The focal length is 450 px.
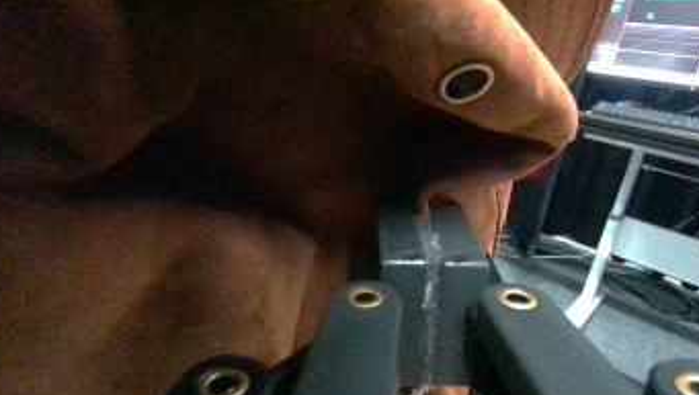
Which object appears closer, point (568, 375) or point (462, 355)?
point (568, 375)

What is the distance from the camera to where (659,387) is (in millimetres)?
53

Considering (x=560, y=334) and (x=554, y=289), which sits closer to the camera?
(x=560, y=334)

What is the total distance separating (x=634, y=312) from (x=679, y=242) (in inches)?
15.25

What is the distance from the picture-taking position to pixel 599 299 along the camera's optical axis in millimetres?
1664

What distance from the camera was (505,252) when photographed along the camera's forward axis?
1.984 m

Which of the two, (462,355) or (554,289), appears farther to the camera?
(554,289)

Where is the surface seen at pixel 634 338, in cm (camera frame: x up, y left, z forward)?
(-50.3, -101.3, 151.5)

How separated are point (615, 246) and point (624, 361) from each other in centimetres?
39.3

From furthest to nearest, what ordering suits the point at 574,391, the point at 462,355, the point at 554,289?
the point at 554,289 → the point at 462,355 → the point at 574,391

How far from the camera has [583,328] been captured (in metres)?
1.557

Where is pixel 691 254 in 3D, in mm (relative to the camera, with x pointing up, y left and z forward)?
(-187, -1120, 1391)

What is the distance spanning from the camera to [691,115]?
1.277 m

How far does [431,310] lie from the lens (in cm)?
8.3

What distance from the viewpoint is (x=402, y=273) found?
0.267 feet

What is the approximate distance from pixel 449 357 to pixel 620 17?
1.602 meters

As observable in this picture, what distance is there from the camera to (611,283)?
1.820 m

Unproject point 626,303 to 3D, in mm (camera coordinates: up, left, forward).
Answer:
(-425, -1104, 1707)

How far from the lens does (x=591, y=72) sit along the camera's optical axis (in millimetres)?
1409

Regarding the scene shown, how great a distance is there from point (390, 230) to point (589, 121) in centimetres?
105.0

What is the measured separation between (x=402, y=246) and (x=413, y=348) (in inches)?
0.78

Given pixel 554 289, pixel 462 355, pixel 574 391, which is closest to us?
pixel 574 391

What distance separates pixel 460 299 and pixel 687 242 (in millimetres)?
1704
